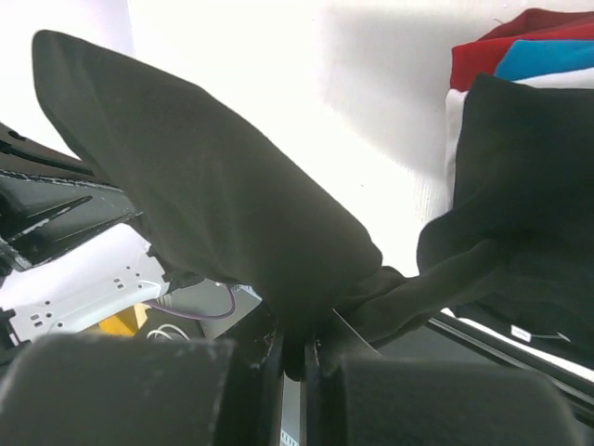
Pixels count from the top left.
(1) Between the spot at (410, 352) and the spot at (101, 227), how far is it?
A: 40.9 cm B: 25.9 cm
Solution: A: 40.9 cm
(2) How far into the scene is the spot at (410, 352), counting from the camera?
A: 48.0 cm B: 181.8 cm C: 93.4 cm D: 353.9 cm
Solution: A: 48.0 cm
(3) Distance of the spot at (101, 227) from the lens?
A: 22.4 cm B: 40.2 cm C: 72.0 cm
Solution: A: 22.4 cm
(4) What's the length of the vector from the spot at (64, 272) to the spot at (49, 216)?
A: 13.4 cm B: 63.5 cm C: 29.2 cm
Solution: B: 63.5 cm
